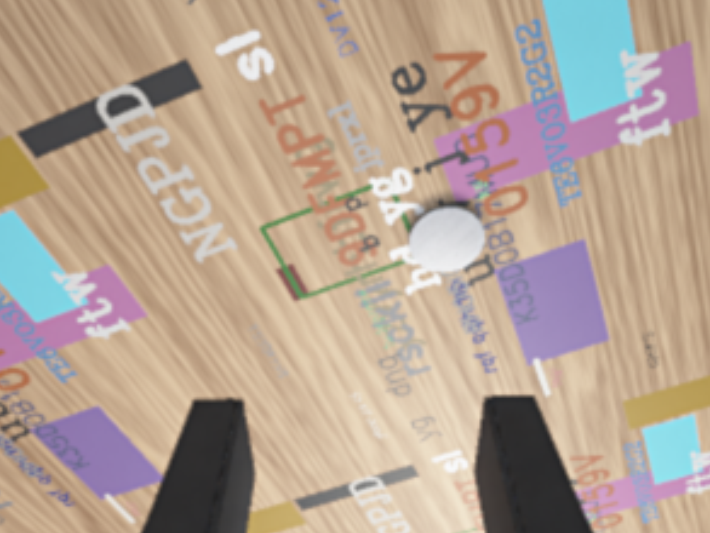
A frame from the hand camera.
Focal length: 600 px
Q: When you look at this photo, can you tell me which of the two, the spot at pixel (468, 451) or the spot at pixel (151, 168), is positioned farther away from the camera that took it?
(a) the spot at pixel (468, 451)
(b) the spot at pixel (151, 168)
A: (a) the spot at pixel (468, 451)
Q: Camera distance of the spot at pixel (434, 78)?
(a) 329 mm
(b) 74 mm
(c) 35 mm
(d) 156 mm
A: (d) 156 mm
Q: How far does the spot at pixel (151, 168) sit from the spot at pixel (270, 340)?
(a) 42 mm
(b) 24 mm
(c) 72 mm
(d) 14 mm
A: (c) 72 mm
Q: How much distance lies between the coin @ (447, 238) and the spot at pixel (468, 451), point to point?
(a) 105 mm
(b) 178 mm
A: (a) 105 mm
Q: What's the camera's distance to the coin @ (447, 238)?
(a) 185 mm
(b) 132 mm
A: (a) 185 mm
Q: What's the depth to the spot at pixel (379, 422)?
(a) 111 mm
(b) 235 mm
A: (b) 235 mm
Q: Depth of the spot at pixel (401, 141) from the viewer?
(a) 91 mm
(b) 49 mm
(c) 167 mm
A: (c) 167 mm
Q: From the spot at pixel (434, 78), how far is the spot at pixel (20, 25)?
(a) 165 mm
(b) 106 mm
A: (b) 106 mm
